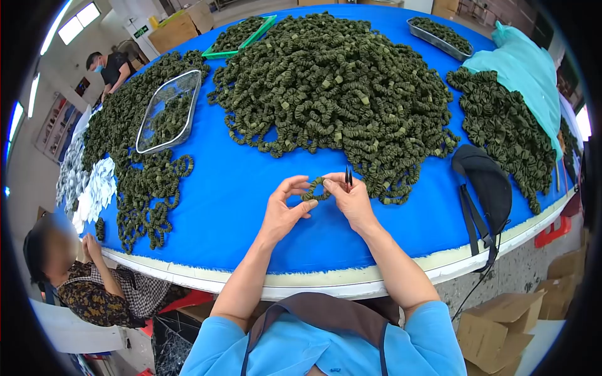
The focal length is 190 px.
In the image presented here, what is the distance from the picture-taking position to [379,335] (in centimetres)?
19.6

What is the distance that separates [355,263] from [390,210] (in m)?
0.141

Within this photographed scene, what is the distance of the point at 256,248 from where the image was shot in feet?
1.090

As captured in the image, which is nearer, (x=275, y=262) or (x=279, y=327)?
(x=279, y=327)

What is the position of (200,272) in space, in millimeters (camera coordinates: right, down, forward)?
(-258, 225, 404)

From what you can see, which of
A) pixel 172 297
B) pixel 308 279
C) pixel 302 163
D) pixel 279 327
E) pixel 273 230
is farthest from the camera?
pixel 172 297

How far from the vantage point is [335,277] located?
36.7 centimetres

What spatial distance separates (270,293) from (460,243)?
18.49 inches

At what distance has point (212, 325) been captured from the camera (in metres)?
0.257

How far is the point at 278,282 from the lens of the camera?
377 millimetres

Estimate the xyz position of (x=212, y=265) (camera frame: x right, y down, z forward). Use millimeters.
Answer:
(-223, 202, 413)

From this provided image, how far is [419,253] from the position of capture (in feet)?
1.164

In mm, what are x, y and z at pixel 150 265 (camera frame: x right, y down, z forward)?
(-474, 256, 423)

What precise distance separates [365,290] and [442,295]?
113.1cm

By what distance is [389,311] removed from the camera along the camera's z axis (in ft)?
1.372

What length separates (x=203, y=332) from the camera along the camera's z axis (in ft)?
0.777

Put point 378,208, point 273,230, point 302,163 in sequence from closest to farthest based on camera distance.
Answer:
1. point 273,230
2. point 378,208
3. point 302,163

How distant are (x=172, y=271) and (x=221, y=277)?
178mm

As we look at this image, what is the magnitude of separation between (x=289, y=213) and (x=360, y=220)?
5.00 inches

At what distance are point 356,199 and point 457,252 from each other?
309mm

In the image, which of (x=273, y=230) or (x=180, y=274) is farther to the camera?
(x=180, y=274)

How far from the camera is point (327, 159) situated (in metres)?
0.467

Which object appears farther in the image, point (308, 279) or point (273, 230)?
point (308, 279)
